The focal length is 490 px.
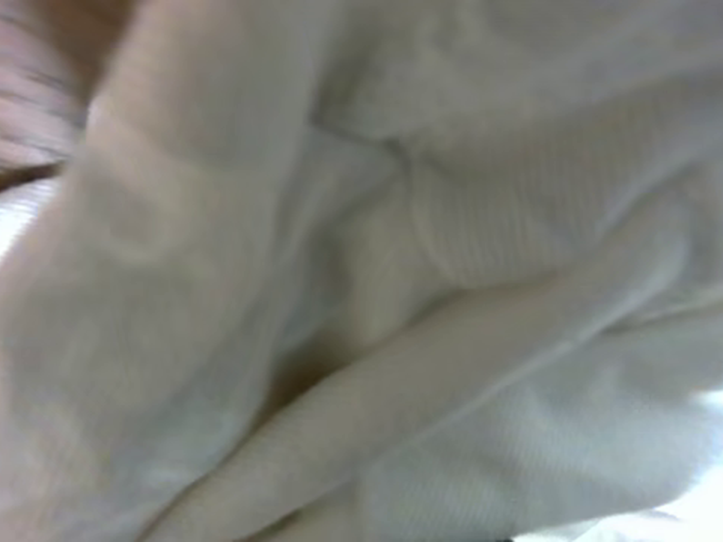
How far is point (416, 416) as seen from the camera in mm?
99

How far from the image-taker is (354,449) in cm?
10.0

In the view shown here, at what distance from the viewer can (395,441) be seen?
0.101 metres

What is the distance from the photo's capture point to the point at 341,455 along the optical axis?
0.101m

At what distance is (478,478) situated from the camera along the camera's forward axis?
114 mm
